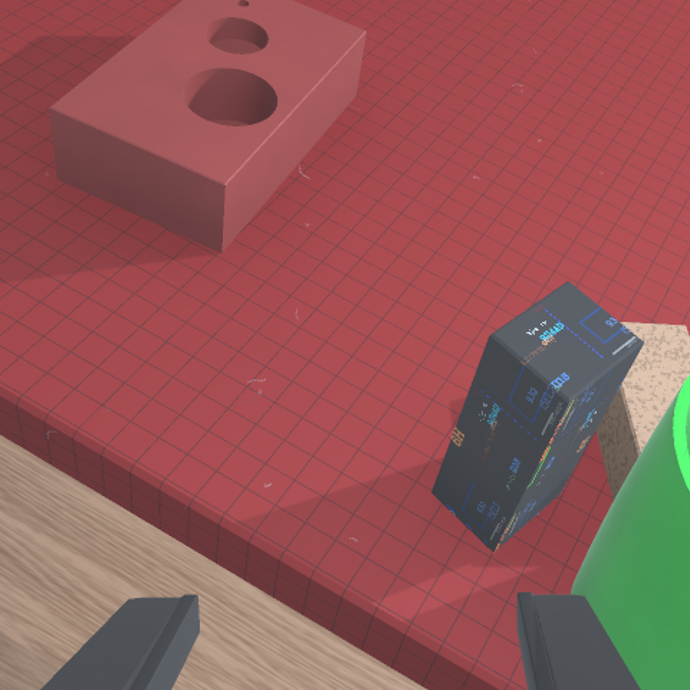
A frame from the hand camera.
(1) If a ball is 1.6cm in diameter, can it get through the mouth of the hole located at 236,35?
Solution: Yes
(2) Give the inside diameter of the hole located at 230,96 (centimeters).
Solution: 3.6
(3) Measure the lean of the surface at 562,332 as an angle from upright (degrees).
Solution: 90
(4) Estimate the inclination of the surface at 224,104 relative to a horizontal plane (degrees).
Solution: 90
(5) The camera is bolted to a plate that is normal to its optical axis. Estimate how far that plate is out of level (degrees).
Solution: 40
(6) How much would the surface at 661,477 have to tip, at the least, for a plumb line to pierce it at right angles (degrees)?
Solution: 90
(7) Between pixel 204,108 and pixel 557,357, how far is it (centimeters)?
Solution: 21.5
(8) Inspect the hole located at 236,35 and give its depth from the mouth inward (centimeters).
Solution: 1.0
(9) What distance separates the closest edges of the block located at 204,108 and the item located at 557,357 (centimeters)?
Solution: 12.6
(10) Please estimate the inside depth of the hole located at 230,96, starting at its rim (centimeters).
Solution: 2.6
